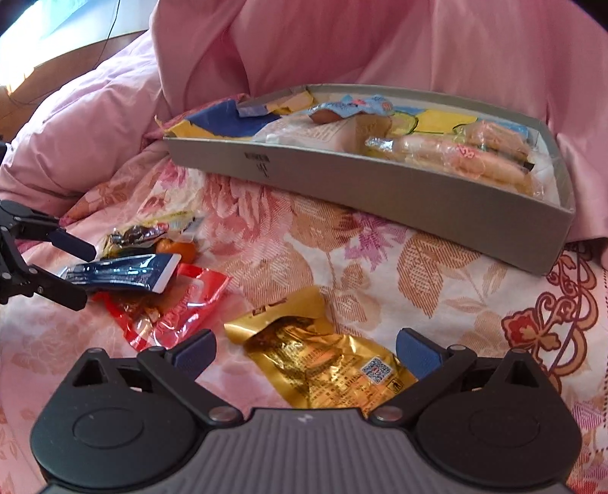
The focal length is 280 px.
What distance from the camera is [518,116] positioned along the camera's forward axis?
0.718ft

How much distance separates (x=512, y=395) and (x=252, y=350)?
14.0 cm

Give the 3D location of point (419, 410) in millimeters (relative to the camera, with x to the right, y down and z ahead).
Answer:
(26, 34, 56)

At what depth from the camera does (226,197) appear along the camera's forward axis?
260 millimetres

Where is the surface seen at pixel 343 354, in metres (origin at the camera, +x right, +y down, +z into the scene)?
(0.019, 0.048, 0.146)

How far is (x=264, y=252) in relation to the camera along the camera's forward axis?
0.22 m

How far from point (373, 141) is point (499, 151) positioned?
0.268 ft

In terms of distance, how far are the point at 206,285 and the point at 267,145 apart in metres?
0.10

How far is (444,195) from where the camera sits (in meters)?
0.11

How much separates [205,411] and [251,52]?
1.538ft

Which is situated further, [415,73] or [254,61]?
[254,61]

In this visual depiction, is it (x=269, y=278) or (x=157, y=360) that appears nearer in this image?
(x=157, y=360)

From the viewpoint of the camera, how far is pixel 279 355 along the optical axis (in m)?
0.15

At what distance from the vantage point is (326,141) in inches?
6.55

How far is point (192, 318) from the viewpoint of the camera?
17.9 centimetres

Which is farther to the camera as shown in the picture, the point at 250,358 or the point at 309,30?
the point at 309,30

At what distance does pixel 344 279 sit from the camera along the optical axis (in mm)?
174
